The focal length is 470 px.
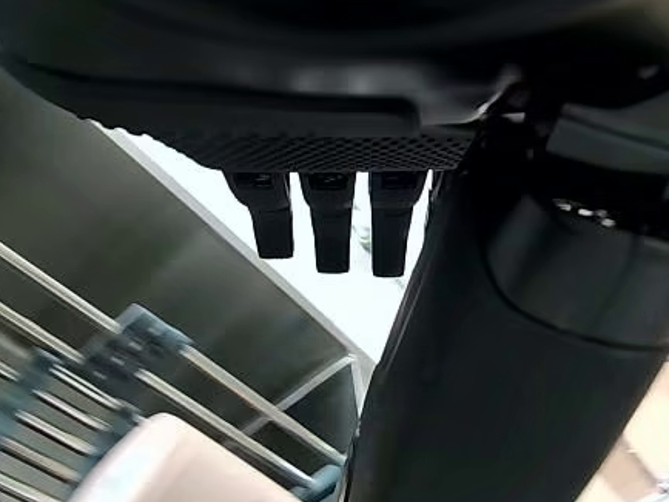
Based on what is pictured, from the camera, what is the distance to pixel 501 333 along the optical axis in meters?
0.063

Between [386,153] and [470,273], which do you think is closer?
[470,273]

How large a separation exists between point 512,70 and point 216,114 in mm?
39

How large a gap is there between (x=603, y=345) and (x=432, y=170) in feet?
0.155

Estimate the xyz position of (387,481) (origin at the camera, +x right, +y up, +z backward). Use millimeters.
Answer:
(9, -40, -80)

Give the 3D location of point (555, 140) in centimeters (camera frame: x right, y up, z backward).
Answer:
(2.7, 1.4, -5.6)

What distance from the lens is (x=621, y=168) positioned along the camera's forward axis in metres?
0.057

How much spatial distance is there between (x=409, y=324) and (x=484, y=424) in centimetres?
1.9

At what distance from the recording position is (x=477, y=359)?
6.6cm

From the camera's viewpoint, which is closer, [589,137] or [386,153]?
[589,137]

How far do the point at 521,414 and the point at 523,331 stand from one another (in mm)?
14

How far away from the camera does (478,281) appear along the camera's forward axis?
0.202ft

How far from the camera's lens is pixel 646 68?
0.052m

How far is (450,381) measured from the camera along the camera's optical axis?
6.8cm

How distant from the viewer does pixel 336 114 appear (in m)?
0.062

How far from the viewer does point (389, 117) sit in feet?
0.205

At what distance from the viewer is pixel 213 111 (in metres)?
0.064

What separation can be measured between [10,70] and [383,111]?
0.155 ft

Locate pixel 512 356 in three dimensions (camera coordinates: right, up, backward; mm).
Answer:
(25, -15, -64)

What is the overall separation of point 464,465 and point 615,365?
0.029 m
